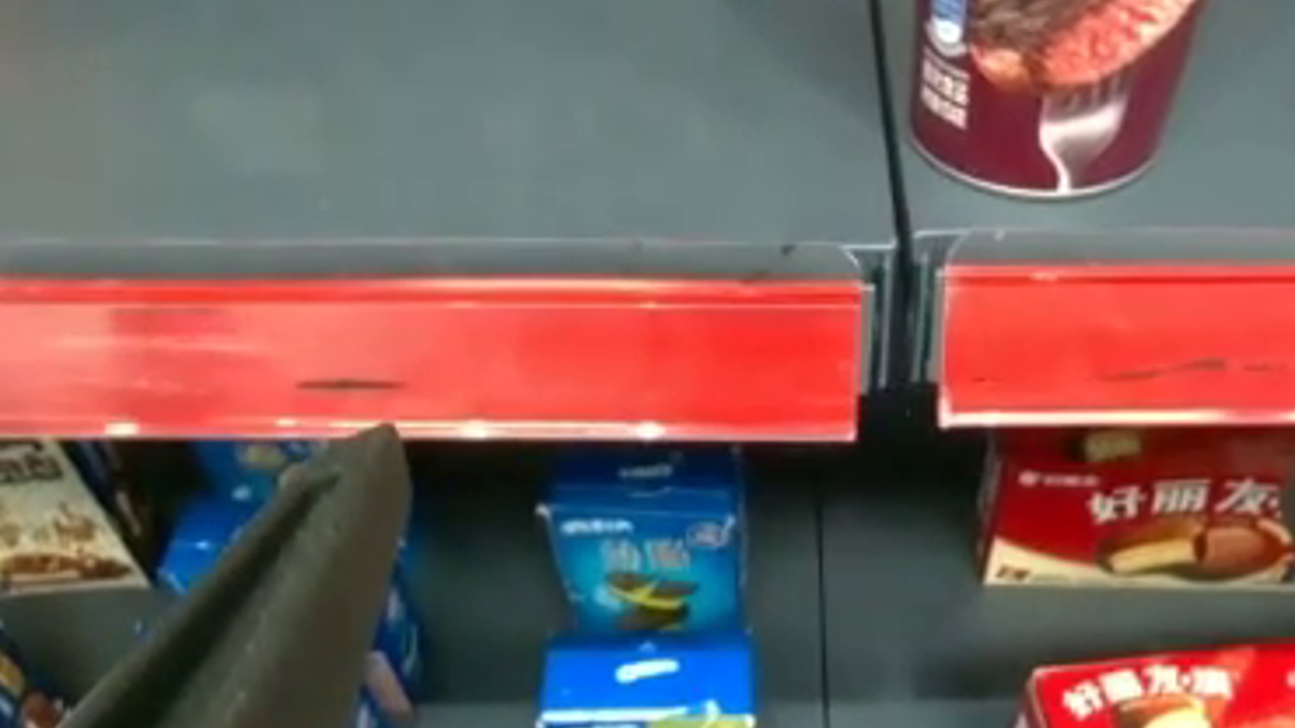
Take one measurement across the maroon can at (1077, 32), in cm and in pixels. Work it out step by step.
Real size ≈ 6.2 cm
Opposite edges: (917, 25), (1186, 38)
Size in the image = √((1186 − 917)² + (38 − 25)²) = 269 px
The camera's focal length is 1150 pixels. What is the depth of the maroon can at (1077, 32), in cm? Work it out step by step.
Distance from the camera = focal length × real size / size in the image = 1150 × 6.2 / 269 = 26.5 cm
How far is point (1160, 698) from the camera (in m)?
0.524
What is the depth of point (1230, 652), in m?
0.534
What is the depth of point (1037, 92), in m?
0.264
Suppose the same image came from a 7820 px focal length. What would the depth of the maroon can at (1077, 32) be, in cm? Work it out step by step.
Distance from the camera = focal length × real size / size in the image = 7820 × 6.2 / 269 = 180.2 cm
